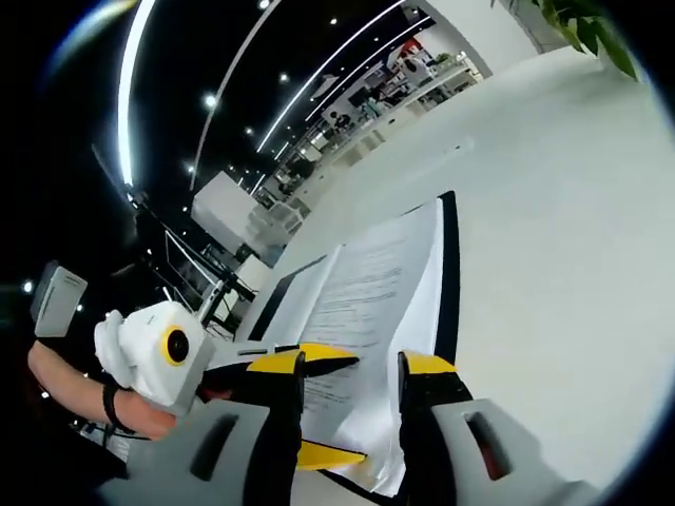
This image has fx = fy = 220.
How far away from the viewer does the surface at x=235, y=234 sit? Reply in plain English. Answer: The camera is 4044 mm from the surface at x=235, y=234.
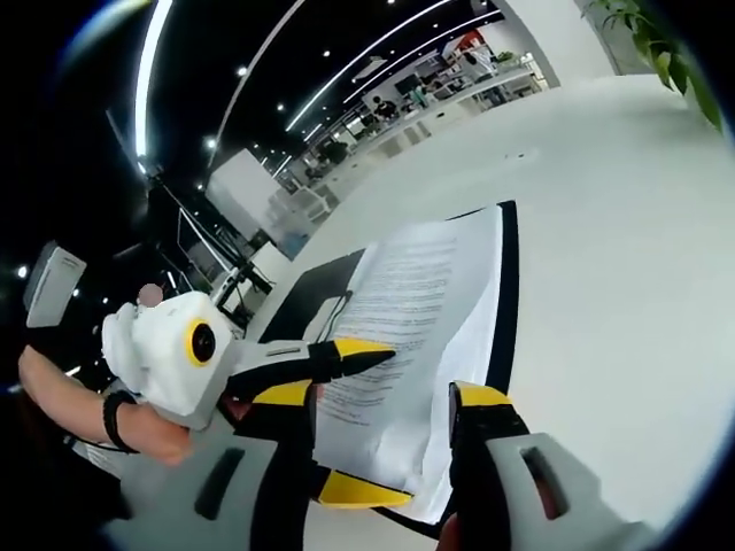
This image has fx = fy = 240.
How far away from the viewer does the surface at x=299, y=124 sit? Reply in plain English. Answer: The camera is 4279 mm from the surface at x=299, y=124.
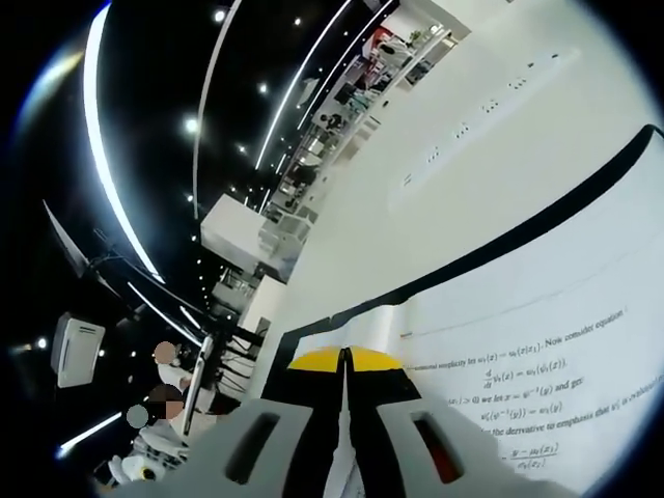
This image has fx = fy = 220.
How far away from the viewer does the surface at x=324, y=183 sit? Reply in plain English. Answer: The camera is 2445 mm from the surface at x=324, y=183.
